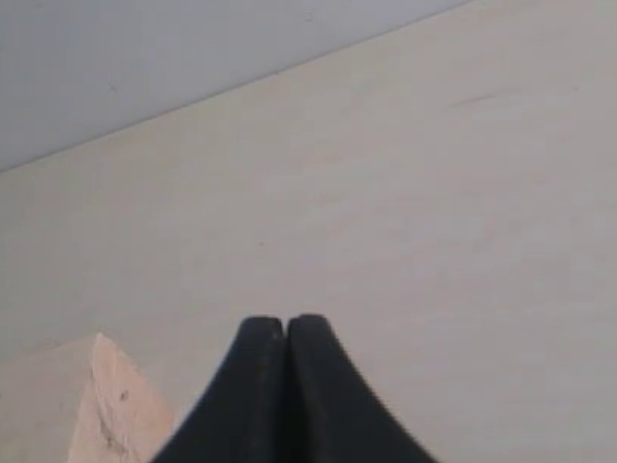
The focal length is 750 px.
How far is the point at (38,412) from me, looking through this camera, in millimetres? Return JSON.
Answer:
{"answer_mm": 369}
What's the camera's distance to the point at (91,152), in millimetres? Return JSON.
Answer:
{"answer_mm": 718}
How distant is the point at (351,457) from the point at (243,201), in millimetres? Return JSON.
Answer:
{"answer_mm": 482}
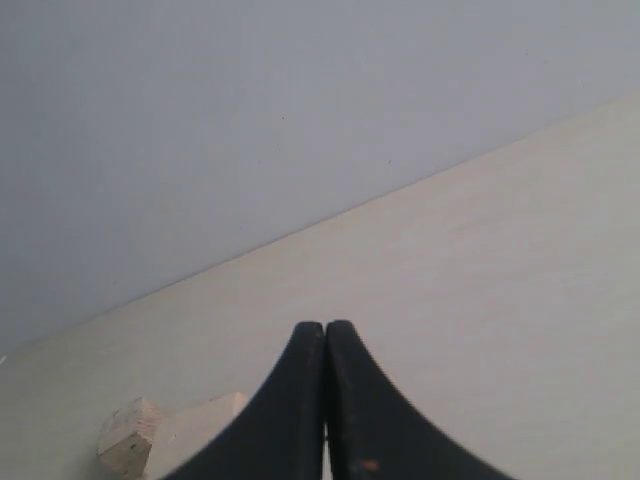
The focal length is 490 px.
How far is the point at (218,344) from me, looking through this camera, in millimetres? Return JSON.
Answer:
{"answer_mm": 604}
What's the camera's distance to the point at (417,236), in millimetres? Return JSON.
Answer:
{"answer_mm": 565}
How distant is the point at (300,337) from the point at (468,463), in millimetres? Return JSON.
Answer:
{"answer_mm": 49}
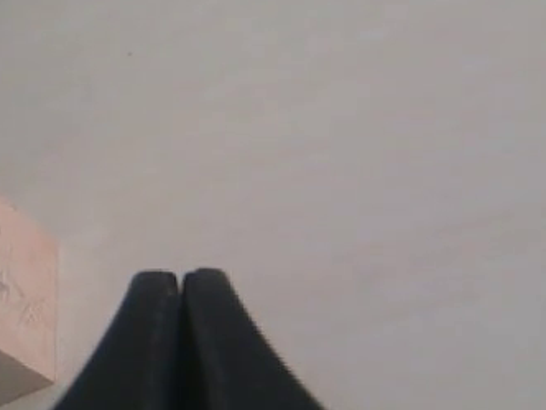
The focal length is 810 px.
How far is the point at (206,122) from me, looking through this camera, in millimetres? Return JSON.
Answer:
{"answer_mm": 419}
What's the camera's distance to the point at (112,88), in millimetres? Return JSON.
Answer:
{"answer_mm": 470}
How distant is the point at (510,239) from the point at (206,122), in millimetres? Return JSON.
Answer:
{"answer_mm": 167}
